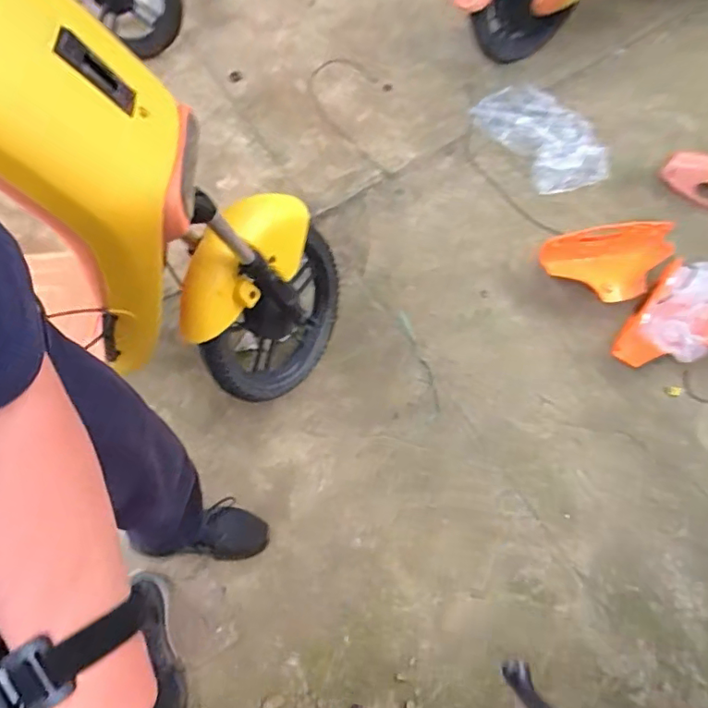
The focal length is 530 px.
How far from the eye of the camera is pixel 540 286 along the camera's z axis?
128.7 cm

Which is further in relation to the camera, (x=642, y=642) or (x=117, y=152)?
(x=642, y=642)

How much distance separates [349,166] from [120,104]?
0.94 m

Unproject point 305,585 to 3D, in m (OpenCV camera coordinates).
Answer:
(-0.101, 0.482, 1.094)

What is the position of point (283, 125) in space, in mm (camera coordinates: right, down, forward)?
(-209, -677, 1555)

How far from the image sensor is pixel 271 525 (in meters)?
1.15

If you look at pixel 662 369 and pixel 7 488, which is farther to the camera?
pixel 662 369

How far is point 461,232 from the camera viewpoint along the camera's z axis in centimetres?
140.6

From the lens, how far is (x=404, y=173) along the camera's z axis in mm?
1489

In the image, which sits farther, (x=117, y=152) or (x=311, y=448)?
(x=311, y=448)

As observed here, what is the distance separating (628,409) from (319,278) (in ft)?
2.50

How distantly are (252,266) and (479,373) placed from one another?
0.61 meters

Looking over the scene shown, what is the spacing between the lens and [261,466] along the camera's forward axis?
119.0cm

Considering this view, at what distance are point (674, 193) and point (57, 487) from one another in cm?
155.0

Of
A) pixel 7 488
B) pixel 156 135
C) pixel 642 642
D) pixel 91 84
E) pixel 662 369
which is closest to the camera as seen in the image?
pixel 7 488

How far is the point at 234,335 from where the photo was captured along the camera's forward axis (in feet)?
4.18

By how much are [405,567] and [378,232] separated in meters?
0.84

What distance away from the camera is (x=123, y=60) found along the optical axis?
2.144 feet

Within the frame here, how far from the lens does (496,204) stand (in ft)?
4.70

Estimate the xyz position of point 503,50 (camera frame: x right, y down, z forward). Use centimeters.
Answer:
(45.1, -91.7, 158.5)

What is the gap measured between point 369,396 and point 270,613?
1.655ft

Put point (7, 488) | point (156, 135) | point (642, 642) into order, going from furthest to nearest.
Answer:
point (642, 642), point (156, 135), point (7, 488)

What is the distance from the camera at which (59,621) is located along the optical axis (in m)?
0.28
